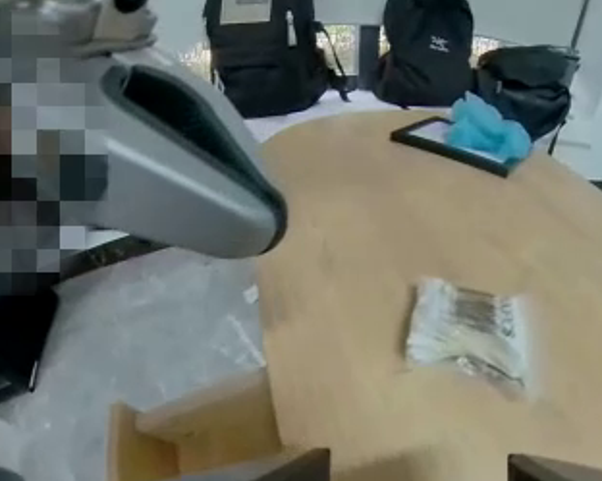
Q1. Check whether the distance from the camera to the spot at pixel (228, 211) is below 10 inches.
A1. yes

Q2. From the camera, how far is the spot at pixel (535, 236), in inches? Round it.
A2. about 10 inches

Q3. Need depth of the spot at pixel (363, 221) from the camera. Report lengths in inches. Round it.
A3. about 12 inches

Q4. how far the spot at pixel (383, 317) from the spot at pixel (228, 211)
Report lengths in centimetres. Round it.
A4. about 14 centimetres

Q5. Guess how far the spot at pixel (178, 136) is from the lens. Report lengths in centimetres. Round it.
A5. about 11 centimetres

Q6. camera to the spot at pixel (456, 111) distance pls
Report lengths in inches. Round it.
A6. about 17 inches

